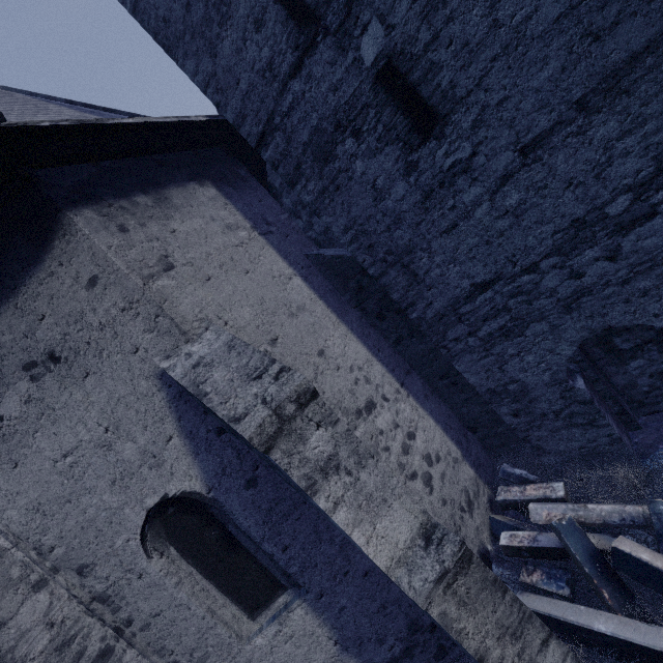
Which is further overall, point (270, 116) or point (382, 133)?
point (270, 116)

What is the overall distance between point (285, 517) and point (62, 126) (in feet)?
14.6

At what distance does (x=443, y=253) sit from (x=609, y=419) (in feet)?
10.4

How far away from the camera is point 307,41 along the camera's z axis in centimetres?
362

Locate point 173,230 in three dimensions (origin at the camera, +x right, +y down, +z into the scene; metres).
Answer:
(-1.91, -1.22, 4.01)

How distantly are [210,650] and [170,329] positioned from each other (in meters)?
3.70

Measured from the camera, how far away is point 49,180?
3.37 m

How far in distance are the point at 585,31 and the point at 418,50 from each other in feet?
4.55

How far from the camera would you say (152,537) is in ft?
12.4

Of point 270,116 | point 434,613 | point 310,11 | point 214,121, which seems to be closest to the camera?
point 434,613

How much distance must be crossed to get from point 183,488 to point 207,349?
1597 millimetres

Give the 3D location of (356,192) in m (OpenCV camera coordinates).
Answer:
(0.32, -1.77, 4.21)

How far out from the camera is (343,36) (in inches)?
136

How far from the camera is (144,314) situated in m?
3.44

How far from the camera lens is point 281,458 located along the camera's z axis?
2709 millimetres

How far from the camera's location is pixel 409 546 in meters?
2.85

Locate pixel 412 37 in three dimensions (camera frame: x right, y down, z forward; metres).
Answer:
(0.79, -2.86, 3.23)

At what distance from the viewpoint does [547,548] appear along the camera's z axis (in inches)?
153

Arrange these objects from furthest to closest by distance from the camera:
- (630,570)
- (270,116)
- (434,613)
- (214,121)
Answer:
(214,121) → (270,116) → (630,570) → (434,613)

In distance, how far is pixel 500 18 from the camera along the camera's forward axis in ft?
9.56

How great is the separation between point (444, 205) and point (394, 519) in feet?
11.0

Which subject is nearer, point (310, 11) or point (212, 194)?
point (310, 11)

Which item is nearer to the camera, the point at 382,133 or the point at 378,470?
the point at 378,470
